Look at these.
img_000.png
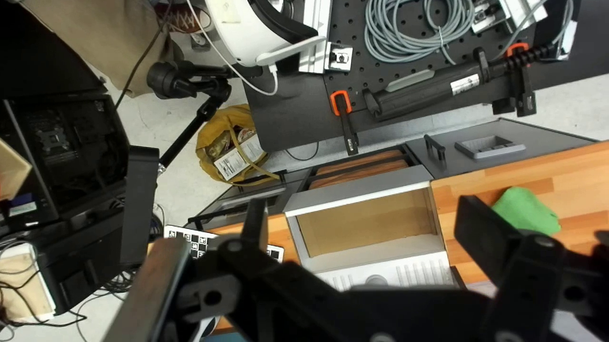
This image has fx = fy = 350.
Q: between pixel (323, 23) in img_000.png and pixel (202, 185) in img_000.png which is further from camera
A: pixel (202, 185) in img_000.png
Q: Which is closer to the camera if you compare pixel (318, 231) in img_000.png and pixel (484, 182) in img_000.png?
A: pixel (484, 182) in img_000.png
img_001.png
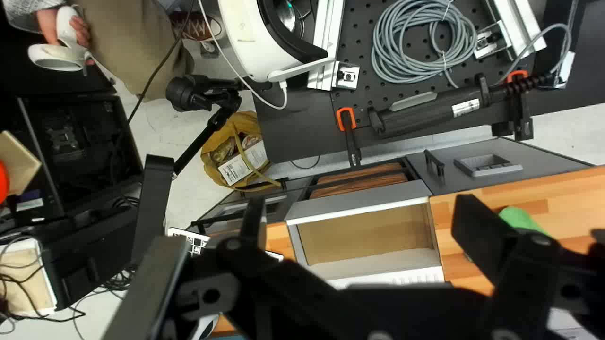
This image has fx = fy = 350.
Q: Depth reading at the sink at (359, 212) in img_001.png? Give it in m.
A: 0.81 m
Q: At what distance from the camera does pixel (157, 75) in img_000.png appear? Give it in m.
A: 0.42 m
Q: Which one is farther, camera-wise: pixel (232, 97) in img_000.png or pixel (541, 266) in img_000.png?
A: pixel (232, 97) in img_000.png
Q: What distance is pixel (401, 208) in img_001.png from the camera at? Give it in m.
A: 0.86 m
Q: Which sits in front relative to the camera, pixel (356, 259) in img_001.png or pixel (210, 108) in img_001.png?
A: pixel (210, 108) in img_001.png
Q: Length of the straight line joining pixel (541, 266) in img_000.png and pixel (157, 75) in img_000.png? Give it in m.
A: 0.43 m
